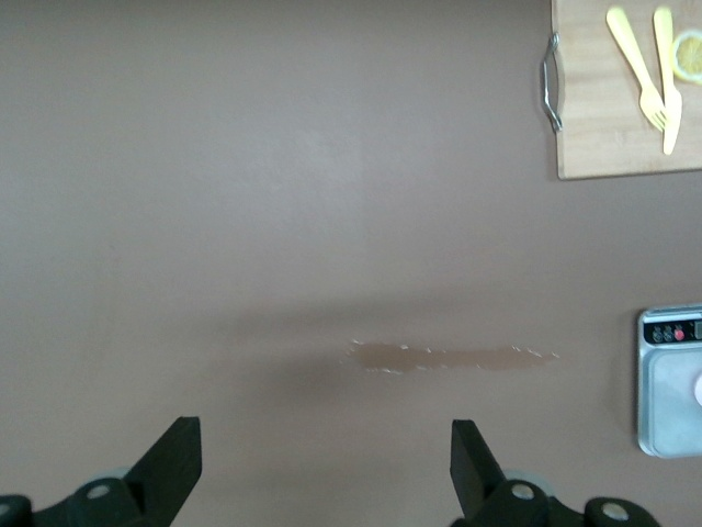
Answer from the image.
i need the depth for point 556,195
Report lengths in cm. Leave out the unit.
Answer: 54.5
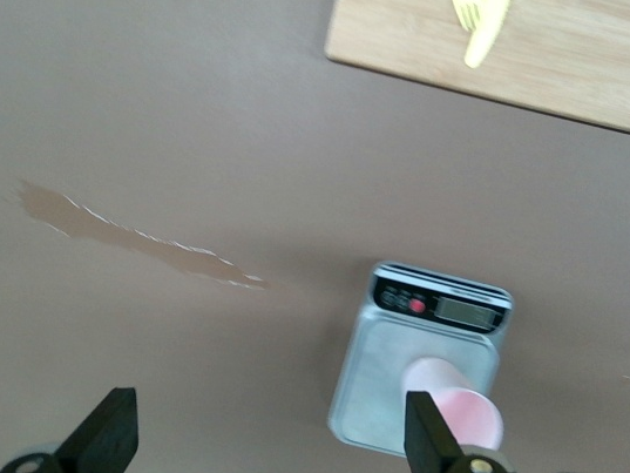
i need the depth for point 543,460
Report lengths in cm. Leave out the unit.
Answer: 51.7
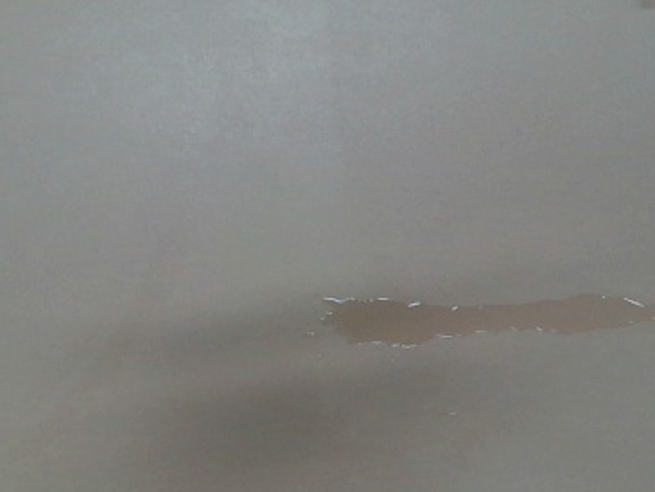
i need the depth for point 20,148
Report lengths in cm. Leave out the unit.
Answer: 53.1
